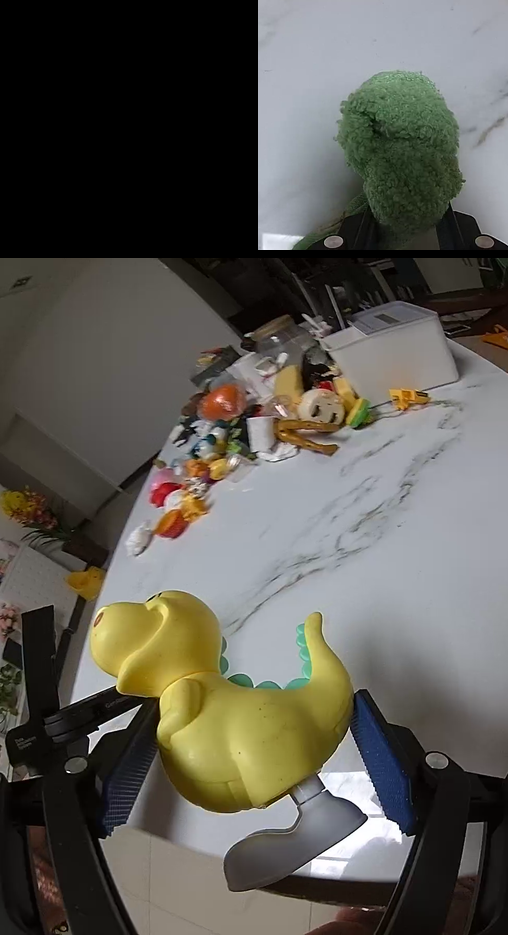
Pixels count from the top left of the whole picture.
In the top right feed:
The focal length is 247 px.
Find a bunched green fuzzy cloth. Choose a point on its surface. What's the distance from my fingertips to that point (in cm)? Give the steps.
Where the fingertips would meet: pixel (410, 201), depth ≈ 13.1 cm
Bunched green fuzzy cloth: pixel (401, 154), depth ≈ 9.1 cm
Ahead = object depth - fingertip depth = 9.1 - 13.1 = -4.0 cm
Right of the fingertips ≈ -0.3 cm
Down from the fingertips ≈ -2.8 cm
Total distance = √(ahead² + right² + down²) = √((-4.0)² + (-0.3)² + (-2.8)²) = 4.9 cm
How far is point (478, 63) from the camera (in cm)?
20.6
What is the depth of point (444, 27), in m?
0.214
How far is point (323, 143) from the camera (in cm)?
14.3
